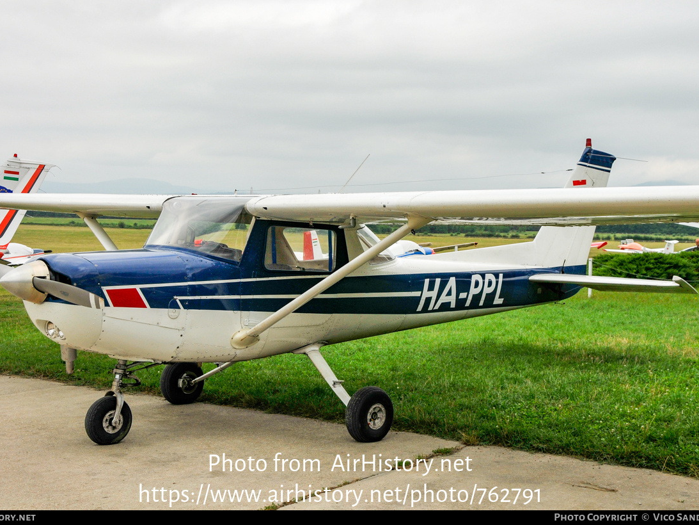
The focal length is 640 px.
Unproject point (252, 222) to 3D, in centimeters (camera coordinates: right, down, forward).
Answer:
(-90, -37, 585)

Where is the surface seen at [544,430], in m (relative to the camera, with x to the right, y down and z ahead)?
(1.70, 1.46, 5.57)

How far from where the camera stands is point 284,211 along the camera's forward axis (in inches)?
223

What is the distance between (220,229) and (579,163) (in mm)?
5818

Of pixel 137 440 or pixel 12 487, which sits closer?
pixel 12 487

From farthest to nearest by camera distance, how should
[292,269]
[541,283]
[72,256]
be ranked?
1. [541,283]
2. [292,269]
3. [72,256]

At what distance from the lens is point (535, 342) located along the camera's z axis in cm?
1042

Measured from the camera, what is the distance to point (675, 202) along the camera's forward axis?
4.34 m

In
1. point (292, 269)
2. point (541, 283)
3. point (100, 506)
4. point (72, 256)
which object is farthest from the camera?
point (541, 283)

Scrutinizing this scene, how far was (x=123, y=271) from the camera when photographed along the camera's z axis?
5.04 meters

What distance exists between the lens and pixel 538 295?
8750 millimetres

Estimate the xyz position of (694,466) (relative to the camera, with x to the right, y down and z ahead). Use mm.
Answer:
(2549, 1507, 4745)

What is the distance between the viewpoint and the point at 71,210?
7.88m

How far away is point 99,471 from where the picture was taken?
4785mm

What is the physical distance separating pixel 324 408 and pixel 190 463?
6.20 ft

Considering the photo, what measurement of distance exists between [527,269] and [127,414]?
216 inches

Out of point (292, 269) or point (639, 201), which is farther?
point (292, 269)

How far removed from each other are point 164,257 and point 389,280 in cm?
246

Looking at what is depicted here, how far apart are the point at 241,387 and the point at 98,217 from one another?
291 centimetres

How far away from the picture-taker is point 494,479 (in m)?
4.64

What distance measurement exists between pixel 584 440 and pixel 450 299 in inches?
98.5

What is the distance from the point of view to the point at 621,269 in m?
20.2

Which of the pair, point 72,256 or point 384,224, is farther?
point 384,224
